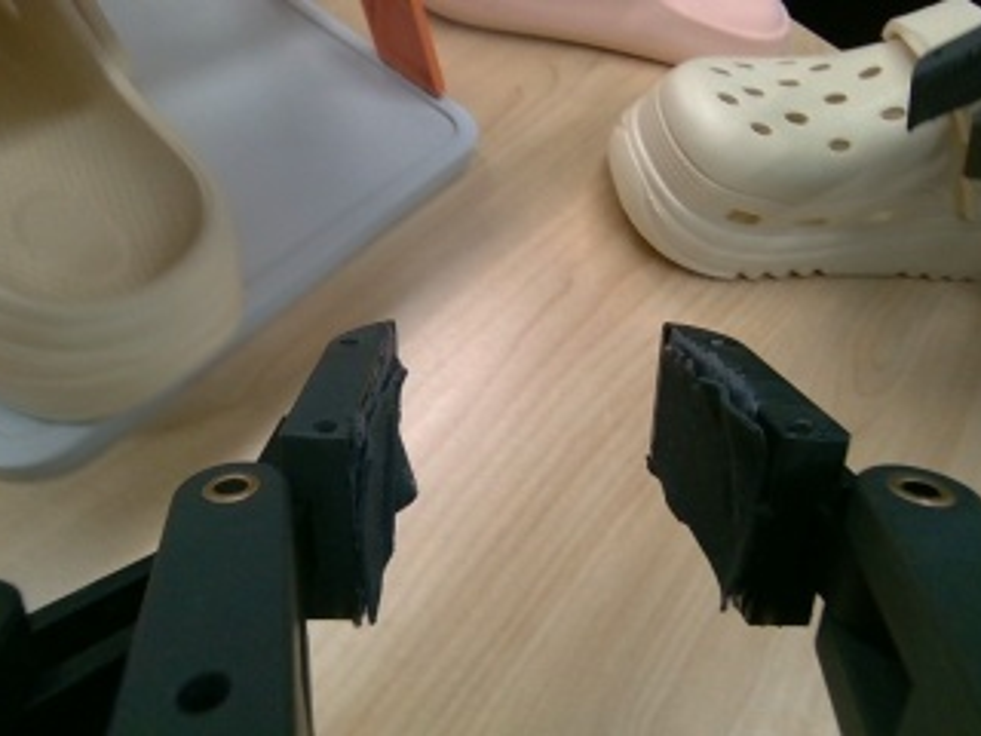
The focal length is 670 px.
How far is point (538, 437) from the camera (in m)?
0.247
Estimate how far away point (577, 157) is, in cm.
33.6
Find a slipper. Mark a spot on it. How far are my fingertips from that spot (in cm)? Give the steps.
Where the fingertips would meet: at (522, 380), depth: about 11.2 cm
Slipper: at (780, 182), depth: about 27.2 cm
Forward = object depth - fingertip depth = 27.2 - 11.2 = 16.0 cm
Right of the fingertips: about 12.0 cm
Down from the fingertips: about -7.8 cm
Total distance = sqrt(forward^2 + right^2 + down^2) = sqrt(16.0^2 + 12.0^2 + (-7.8)^2) = 21.5 cm
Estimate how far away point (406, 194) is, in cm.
28.1
